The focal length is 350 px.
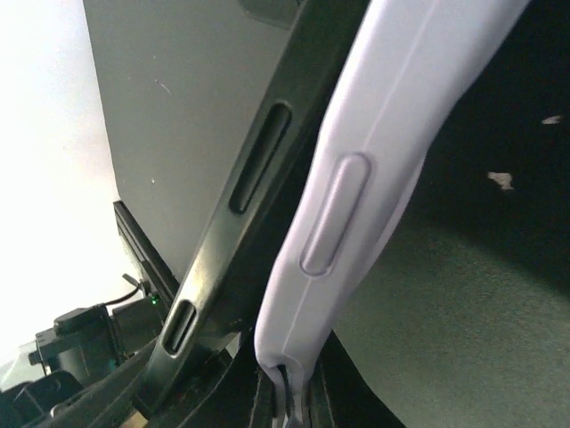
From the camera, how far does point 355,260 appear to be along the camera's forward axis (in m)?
0.054

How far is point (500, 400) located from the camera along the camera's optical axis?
108 millimetres

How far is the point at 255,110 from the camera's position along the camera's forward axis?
0.183m

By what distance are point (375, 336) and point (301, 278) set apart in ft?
0.355

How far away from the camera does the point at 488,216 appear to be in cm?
9.7

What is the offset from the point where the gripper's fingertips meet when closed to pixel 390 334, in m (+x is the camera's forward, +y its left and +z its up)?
(0.045, -0.041, -0.015)

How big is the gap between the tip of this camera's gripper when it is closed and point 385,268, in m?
0.055

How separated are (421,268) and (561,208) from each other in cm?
4.7

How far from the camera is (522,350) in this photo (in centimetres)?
9.8

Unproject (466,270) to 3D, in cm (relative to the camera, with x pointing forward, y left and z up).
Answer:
(10.7, -5.7, -1.7)

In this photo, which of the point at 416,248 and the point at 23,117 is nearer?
the point at 416,248

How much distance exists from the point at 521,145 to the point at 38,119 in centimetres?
68.1

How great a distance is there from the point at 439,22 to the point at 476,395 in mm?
120

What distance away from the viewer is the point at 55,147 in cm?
59.7

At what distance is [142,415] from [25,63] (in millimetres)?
635

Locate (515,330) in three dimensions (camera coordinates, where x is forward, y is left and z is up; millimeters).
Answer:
(99, -67, -33)

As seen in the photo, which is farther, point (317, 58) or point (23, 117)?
point (23, 117)

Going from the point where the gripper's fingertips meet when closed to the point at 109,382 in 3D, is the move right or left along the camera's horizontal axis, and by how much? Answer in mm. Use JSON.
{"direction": "left", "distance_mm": 49}

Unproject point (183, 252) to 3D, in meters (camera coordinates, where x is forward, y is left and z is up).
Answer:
(0.362, 0.101, -0.039)

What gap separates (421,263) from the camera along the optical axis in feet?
0.393

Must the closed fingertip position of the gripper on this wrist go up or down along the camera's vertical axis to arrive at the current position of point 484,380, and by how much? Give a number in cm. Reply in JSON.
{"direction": "down", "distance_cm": 2.0}

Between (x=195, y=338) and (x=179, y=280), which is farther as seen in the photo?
(x=179, y=280)

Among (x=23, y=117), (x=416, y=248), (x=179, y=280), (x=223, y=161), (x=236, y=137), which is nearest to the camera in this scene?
(x=416, y=248)

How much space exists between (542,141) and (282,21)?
102 millimetres

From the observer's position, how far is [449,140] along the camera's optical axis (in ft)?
0.332

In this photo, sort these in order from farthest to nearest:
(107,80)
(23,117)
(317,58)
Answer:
(23,117) → (107,80) → (317,58)

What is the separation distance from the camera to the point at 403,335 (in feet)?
0.442
